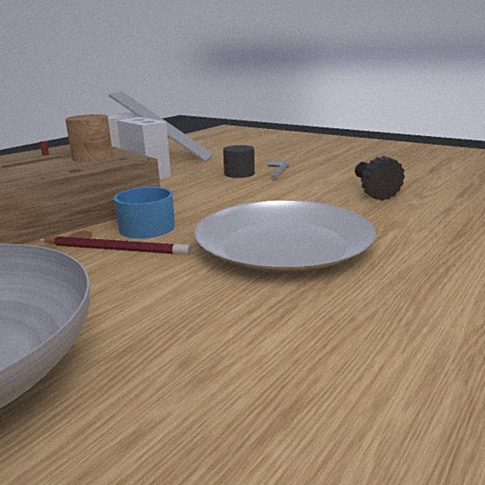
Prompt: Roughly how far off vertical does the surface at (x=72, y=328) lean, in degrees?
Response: 8

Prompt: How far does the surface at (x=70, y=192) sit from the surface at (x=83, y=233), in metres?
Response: 0.04

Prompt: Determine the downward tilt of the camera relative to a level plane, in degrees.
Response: 23

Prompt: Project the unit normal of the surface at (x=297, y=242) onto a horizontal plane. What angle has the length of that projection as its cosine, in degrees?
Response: 90

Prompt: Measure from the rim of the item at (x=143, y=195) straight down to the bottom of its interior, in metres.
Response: 0.03

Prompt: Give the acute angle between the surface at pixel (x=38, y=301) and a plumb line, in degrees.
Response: 57

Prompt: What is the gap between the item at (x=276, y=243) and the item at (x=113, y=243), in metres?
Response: 0.01

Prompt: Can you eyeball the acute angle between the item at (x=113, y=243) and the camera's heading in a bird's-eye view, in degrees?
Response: 76

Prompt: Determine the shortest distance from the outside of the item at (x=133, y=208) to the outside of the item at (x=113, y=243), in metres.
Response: 0.02

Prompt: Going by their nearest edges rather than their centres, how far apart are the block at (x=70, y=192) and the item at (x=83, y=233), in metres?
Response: 0.01

